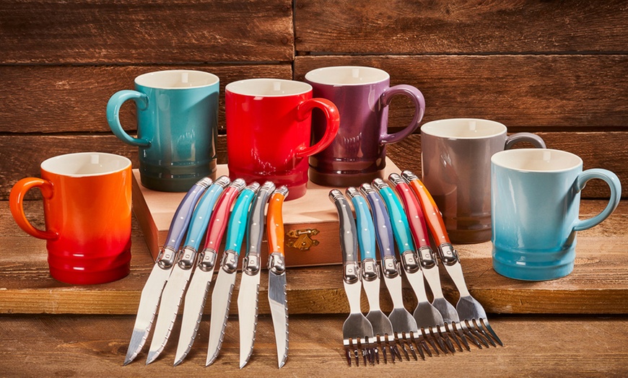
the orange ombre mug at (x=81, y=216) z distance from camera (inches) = 40.5
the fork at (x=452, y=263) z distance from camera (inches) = 41.8
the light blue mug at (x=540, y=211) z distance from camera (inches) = 40.9
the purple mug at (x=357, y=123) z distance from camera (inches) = 45.6
